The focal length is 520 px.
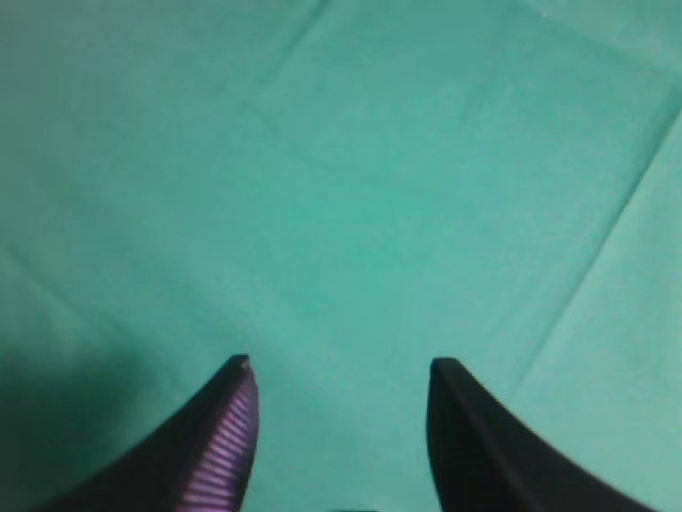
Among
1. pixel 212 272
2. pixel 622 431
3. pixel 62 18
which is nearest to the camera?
pixel 622 431

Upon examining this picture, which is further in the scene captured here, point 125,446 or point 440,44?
point 440,44

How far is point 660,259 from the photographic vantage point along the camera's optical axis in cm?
28.8

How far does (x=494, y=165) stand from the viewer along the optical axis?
311mm

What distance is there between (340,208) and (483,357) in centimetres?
11.6

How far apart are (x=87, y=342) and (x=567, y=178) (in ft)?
0.961

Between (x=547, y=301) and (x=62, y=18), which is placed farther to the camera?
(x=62, y=18)

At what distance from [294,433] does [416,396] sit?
0.219ft

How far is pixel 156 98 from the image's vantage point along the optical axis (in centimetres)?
34.6

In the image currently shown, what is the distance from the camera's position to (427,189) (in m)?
0.310

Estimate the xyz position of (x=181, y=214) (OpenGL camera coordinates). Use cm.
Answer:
(-9.9, 1.3, -32.0)

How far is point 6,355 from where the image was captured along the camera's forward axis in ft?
1.008

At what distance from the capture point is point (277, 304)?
298mm

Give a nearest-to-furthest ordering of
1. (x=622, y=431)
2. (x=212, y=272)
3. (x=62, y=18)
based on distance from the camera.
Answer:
(x=622, y=431) < (x=212, y=272) < (x=62, y=18)

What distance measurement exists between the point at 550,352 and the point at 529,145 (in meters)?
0.120

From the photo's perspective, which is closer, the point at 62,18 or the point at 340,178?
the point at 340,178

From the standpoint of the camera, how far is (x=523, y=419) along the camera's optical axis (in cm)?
26.9

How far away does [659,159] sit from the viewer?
0.303 meters

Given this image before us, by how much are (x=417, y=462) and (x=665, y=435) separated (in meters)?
0.124

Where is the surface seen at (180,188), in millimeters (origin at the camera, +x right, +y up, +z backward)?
(-101, 30, -325)

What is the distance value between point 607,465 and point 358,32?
288mm

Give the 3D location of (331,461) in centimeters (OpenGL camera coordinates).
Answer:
(-0.6, -11.5, -27.0)

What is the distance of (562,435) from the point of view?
0.265 m
